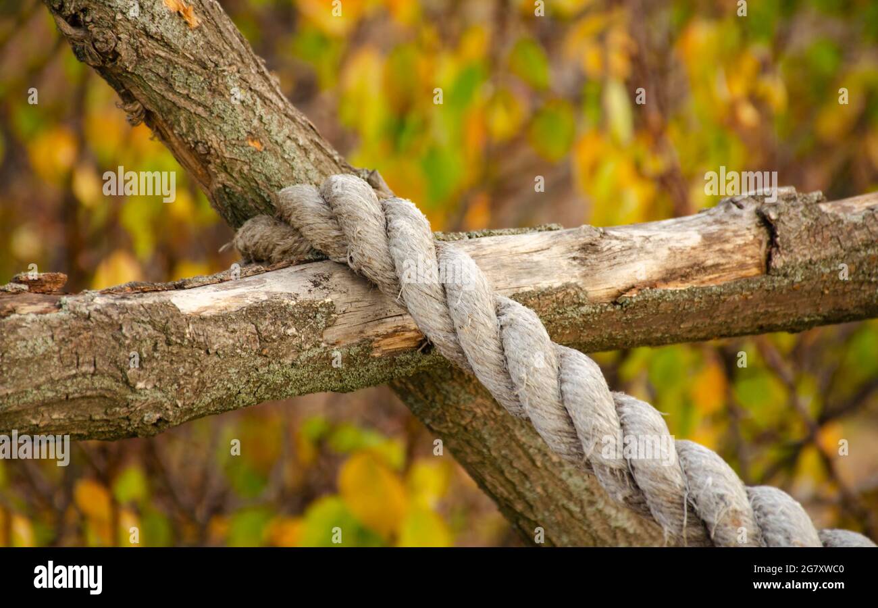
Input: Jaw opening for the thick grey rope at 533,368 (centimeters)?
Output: 2.7
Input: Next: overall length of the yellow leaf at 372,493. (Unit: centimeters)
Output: 4.2
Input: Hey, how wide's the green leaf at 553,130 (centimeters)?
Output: 2.7
